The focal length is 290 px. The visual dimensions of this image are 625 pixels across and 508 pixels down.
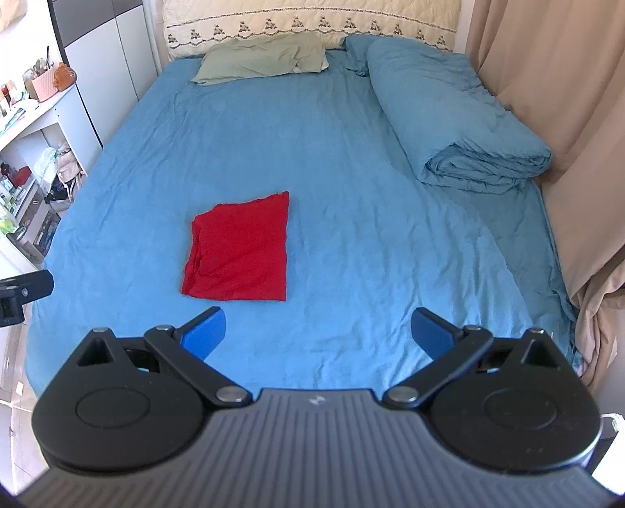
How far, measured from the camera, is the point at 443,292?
0.687 metres

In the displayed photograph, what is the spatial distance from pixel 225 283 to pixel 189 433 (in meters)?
0.640

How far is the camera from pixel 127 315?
586 mm

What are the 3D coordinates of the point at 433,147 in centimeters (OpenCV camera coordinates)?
(35.5, -34.8, 83.7)

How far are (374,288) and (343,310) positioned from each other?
3.85 inches

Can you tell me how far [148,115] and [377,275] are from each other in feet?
4.043

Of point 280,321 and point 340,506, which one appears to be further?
point 280,321

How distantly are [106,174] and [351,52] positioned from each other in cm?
139.5

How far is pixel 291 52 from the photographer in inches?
50.74

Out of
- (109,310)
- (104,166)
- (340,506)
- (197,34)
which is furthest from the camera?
(197,34)

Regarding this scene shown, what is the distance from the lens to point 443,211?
32.73 inches

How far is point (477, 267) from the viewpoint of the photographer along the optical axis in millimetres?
721

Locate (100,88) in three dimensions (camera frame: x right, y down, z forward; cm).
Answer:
(-114.7, -86.6, 98.5)

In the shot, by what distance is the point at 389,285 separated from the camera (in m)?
0.693

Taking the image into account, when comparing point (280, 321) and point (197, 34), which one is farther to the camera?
point (197, 34)

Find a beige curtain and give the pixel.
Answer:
(547, 98)

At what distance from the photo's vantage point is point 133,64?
1.242 metres

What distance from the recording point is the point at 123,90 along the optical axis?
1.226 m
